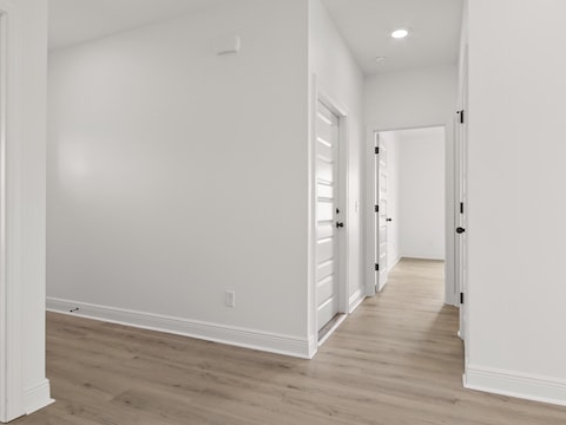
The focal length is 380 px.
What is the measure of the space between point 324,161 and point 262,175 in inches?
32.0

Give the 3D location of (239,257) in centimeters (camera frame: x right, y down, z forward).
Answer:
(-35, 37, 312)

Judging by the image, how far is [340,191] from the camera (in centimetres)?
397

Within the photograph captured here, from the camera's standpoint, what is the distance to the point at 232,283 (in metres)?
3.14

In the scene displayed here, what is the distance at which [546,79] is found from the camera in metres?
2.23

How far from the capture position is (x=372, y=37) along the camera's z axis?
3.83 metres

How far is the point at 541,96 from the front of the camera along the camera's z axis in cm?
224

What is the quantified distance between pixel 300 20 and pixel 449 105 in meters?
2.50

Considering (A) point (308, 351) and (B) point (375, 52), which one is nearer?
(A) point (308, 351)

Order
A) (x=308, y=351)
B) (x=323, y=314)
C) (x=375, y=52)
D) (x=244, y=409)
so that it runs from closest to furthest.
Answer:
(x=244, y=409)
(x=308, y=351)
(x=323, y=314)
(x=375, y=52)

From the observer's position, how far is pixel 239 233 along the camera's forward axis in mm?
3116

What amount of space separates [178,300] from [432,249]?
6.78 m

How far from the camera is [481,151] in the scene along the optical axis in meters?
2.38

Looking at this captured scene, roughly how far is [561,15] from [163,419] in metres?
3.13

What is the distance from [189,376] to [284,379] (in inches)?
24.8

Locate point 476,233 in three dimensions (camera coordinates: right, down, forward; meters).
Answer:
(1.21, 0.13, 2.38)

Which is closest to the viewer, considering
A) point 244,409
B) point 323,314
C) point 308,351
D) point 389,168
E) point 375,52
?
point 244,409

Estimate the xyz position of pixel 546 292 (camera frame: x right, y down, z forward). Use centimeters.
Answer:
(153, 46, 222)

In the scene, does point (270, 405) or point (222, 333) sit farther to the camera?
point (222, 333)

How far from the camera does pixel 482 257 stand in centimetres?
237

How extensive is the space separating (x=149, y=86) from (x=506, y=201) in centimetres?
307

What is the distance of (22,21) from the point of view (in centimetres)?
202

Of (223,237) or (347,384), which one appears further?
(223,237)
